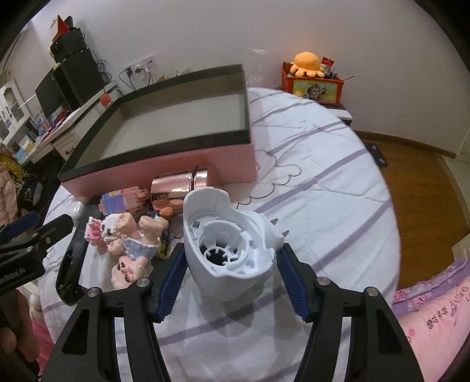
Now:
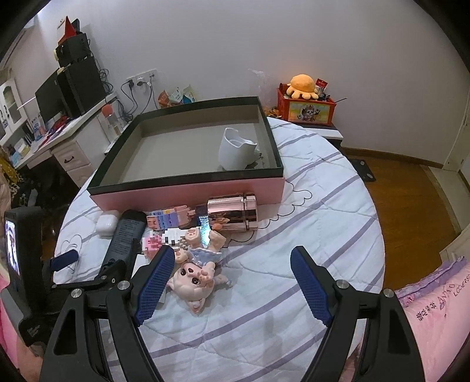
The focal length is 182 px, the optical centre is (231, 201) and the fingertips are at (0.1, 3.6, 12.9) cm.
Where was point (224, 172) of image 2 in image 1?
[173, 142]
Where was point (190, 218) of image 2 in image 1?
[140, 201]
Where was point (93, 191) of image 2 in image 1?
[63, 178]
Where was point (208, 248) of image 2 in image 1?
[140, 239]
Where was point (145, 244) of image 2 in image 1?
[88, 231]
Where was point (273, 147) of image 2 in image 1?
[244, 110]
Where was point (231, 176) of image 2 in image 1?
[182, 146]
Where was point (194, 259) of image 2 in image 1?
[127, 252]
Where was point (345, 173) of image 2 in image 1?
[349, 146]
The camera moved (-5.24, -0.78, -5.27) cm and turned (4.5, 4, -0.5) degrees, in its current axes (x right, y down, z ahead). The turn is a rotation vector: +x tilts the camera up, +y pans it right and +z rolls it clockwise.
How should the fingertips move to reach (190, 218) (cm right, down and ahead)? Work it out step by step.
In image 1: (140, 201)
Lens distortion: too large to triangulate
Depth by eye ~ 20.8 cm
Right of the camera = (x - centre x) * depth / focal length = (190 - 231) * 20.8 / 182 = -4.7 cm
Down from the camera = (y - centre y) * depth / focal length = (218 - 201) * 20.8 / 182 = 1.9 cm
From the fingertips = (right, down, depth) - fingertips = (-4.7, 1.9, 20.8) - (0.1, 3.6, 12.9) = (-4.8, -1.7, 7.9) cm
Between the fingers? no
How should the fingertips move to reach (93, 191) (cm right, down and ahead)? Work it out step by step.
In image 1: (63, 178)
Lens distortion: too large to triangulate
Depth by eye ~ 21.4 cm
Right of the camera ~ -20.6 cm
Down from the camera ~ -1.4 cm
From the fingertips = (right, down, depth) - fingertips = (-20.6, -1.4, 21.4) - (0.1, 3.6, 12.9) = (-20.7, -5.0, 8.5) cm
Between the fingers? no
